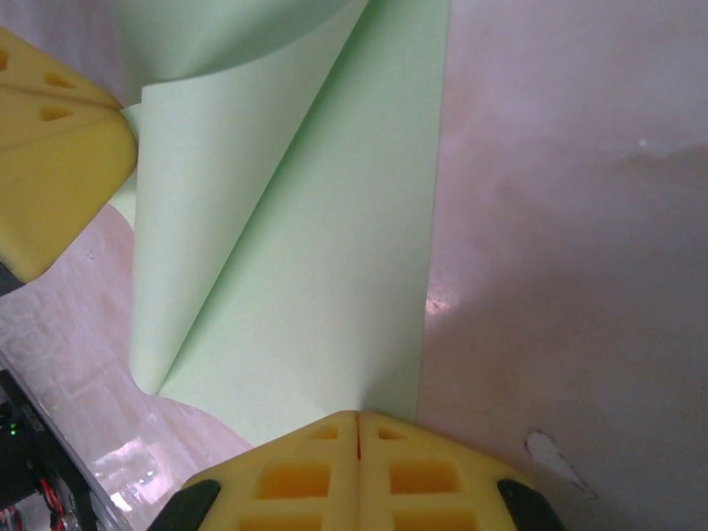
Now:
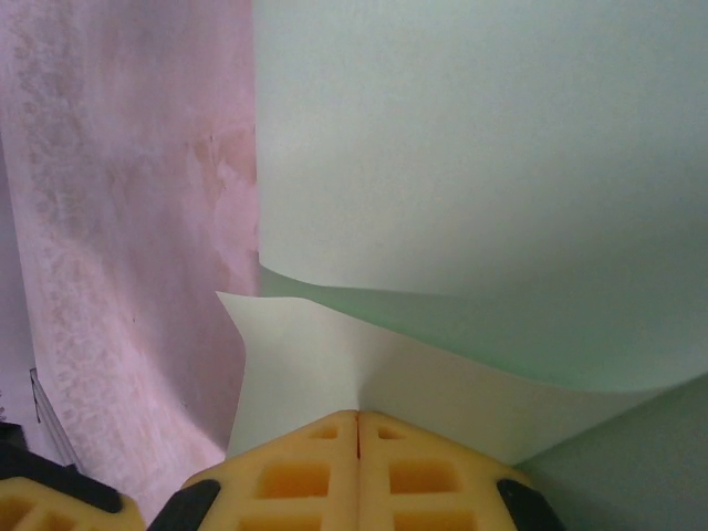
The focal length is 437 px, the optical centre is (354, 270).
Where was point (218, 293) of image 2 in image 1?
hidden
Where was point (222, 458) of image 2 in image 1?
[130, 300]
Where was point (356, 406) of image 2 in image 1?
moved
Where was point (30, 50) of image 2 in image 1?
out of view
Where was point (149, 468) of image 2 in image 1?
[71, 341]
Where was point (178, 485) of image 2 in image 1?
[97, 346]
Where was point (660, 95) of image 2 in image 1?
out of view
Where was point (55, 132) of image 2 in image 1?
out of view
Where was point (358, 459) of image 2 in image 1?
on the gripper
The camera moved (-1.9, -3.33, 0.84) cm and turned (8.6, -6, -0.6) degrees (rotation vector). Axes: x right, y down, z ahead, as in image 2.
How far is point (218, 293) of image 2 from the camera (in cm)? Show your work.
Same point in image 1: hidden, so can't triangulate
Estimated depth: about 14.0 cm
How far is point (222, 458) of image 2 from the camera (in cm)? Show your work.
Same point in image 1: (130, 300)
Lens distortion: small
Corrected for the turn = (130, 300) rotated by (-8.6, 6, 0.6) degrees = (181, 362)
Parallax in y = 362 - 458 = -96 px
Pixels from centre = 362 - 270 = 92 px
Depth = (focal length * move down - pixels from centre * move ahead) / parallax = (437 * (-3.33) - 92 * 0.84) / (-96) = (-1455.21 - 77.28) / (-96) = -1532.49 / (-96) = 16.0 cm
